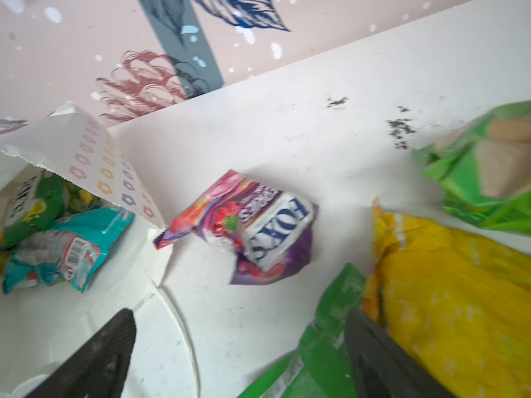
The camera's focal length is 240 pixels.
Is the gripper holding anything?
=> No, nothing can be seen held between its fingers.
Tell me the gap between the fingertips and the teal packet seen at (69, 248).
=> 0.275 m.
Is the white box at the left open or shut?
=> Open
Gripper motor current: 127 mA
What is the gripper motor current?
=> 127 mA
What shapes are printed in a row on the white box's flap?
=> Flowers
